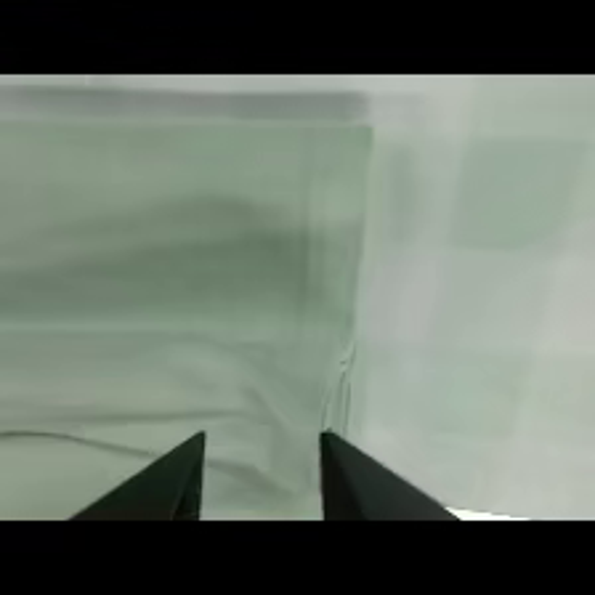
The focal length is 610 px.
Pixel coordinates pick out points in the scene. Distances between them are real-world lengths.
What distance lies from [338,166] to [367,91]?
0.084 feet

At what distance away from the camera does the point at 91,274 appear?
238 millimetres

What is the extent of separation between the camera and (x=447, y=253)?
0.717 feet

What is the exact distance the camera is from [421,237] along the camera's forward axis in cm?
21.7

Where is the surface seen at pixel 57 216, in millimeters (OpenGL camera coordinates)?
(-76, 44, -231)

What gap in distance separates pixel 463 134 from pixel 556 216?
4.3 cm

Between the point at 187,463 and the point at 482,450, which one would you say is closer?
the point at 187,463

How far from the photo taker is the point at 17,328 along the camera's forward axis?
0.251 meters

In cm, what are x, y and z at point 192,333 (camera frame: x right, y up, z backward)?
(-2.6, -0.1, -24.4)

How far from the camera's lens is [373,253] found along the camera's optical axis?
0.729 ft

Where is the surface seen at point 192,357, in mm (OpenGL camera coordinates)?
(-27, -10, -248)

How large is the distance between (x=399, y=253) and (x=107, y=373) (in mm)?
128

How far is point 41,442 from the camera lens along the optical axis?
27.3 centimetres

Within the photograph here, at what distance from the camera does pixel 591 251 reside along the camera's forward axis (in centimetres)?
21.1

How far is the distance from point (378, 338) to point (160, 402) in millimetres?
95

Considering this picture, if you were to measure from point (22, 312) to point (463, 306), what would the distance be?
0.568ft

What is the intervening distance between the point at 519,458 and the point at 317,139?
0.152 meters

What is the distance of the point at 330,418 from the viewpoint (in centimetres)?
25.3

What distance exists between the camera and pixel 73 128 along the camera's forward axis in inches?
8.59

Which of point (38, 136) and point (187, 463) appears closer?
point (187, 463)
